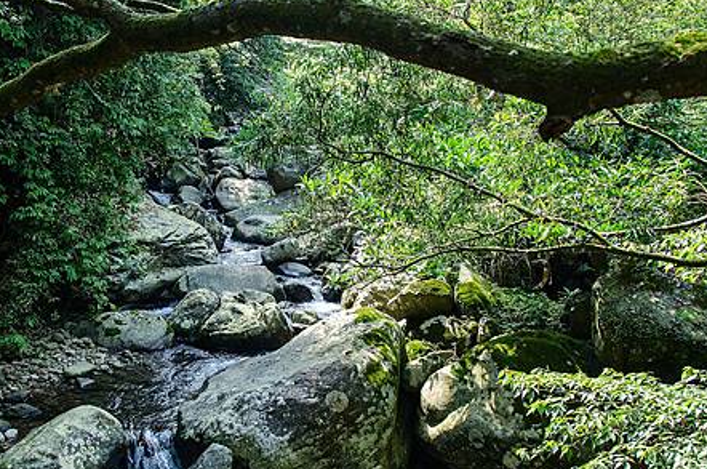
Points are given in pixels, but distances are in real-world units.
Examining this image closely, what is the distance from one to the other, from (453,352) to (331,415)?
6.53ft

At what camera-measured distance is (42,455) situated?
431cm

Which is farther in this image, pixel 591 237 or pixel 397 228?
pixel 397 228

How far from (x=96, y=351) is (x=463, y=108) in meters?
6.25

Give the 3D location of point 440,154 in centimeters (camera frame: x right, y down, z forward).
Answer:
(69, -64, 429)

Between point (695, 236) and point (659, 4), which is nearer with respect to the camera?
point (695, 236)

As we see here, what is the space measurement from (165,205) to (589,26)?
10.1m

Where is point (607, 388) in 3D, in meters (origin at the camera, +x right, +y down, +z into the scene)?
(1.45, 0.89, 3.09)

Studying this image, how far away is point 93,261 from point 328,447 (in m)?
5.31

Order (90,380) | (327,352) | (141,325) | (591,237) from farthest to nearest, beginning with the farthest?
(141,325)
(90,380)
(327,352)
(591,237)

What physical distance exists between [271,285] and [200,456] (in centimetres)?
562

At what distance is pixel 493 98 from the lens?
561 cm

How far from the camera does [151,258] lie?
10.0 metres

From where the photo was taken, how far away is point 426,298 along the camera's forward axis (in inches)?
303

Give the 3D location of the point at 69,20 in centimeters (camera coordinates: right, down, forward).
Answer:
(-426, -321, 759)

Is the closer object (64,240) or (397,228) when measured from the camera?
(397,228)

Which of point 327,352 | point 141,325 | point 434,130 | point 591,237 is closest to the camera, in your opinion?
point 591,237

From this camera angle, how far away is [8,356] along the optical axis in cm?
669

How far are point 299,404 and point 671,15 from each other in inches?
313

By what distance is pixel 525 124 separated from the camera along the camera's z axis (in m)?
4.50

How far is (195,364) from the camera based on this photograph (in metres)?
7.53

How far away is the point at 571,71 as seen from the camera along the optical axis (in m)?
1.55

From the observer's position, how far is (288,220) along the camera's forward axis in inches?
220
